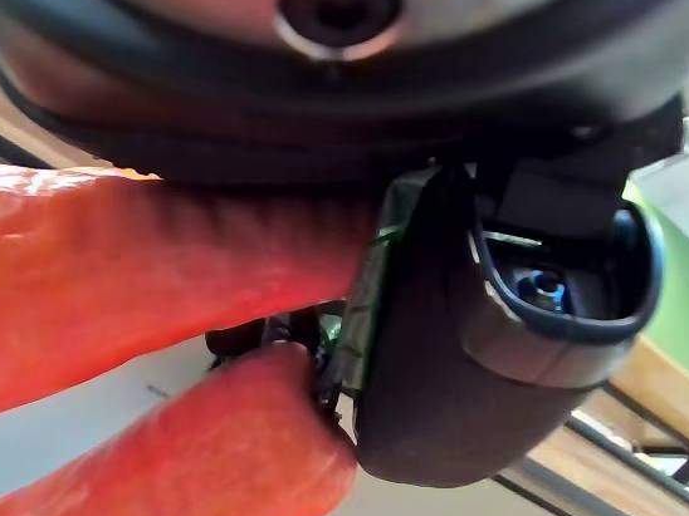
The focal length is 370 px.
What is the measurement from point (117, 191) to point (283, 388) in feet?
0.150

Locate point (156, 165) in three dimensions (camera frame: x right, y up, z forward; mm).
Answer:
(-30, 15, 60)

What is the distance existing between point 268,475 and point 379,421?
2.4 cm

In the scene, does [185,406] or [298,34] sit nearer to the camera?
[298,34]

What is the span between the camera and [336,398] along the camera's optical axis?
0.079 metres

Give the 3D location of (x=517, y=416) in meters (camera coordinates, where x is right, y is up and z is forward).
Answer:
(0.028, -0.026, 0.061)

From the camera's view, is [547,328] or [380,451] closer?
[547,328]

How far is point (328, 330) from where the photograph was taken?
0.089 meters

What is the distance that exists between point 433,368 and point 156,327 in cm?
4.6

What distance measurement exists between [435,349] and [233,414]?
0.038 m

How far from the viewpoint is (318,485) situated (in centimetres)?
6.9

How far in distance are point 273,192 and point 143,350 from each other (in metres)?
0.035

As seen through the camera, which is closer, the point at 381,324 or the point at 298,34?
the point at 298,34

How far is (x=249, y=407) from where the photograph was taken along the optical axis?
6.8 cm

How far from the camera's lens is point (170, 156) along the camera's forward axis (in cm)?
5.9

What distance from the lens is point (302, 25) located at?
0.044 metres

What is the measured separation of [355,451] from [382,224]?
0.049 m

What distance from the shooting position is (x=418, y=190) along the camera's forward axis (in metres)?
0.061

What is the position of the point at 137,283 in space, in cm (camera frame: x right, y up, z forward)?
(-3.2, -0.4, 5.7)

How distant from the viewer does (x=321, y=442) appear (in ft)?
0.233

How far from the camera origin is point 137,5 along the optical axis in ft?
0.137
